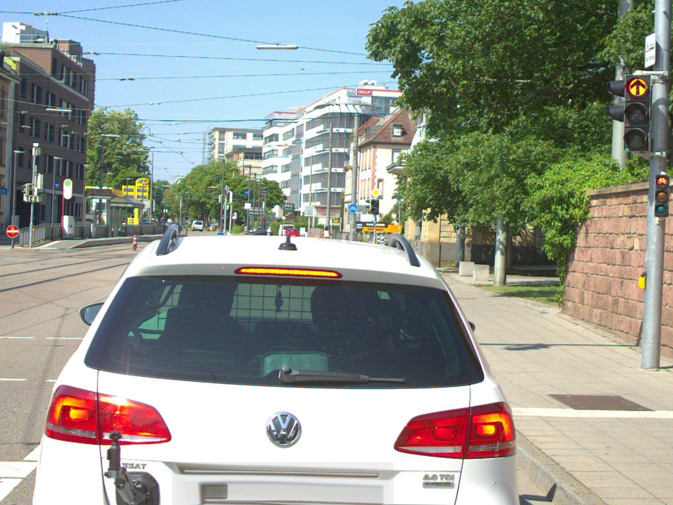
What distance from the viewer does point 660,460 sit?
9117mm

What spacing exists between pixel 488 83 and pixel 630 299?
11191 millimetres

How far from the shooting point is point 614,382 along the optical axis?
47.1 feet

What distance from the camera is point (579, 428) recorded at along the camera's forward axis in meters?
10.6

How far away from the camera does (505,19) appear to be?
83.6 feet

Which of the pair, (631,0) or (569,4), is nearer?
(569,4)

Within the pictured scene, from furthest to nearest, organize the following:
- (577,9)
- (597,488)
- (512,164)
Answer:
1. (512,164)
2. (577,9)
3. (597,488)

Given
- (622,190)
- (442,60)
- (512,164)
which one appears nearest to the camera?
(622,190)

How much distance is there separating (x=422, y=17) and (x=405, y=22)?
173 cm

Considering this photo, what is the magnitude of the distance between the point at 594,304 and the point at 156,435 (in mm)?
18515

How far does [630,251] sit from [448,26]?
798 centimetres

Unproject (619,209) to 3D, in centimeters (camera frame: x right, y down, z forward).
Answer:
(411, -62, 2095)

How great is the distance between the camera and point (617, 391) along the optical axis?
13.3m

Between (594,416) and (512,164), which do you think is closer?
(594,416)

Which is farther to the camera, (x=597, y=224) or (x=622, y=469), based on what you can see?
(x=597, y=224)

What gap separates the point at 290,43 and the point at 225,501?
54882 millimetres

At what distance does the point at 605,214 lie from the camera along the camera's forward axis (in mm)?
21988

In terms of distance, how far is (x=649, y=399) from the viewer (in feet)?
42.2

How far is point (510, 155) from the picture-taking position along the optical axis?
40.1 metres

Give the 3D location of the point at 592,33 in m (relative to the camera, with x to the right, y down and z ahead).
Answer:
(4.82, -4.08, 27.12)

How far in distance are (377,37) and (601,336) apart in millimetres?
10642

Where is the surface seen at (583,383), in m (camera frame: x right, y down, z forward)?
(2.46, 1.30, 14.44)

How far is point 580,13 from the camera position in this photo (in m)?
24.9
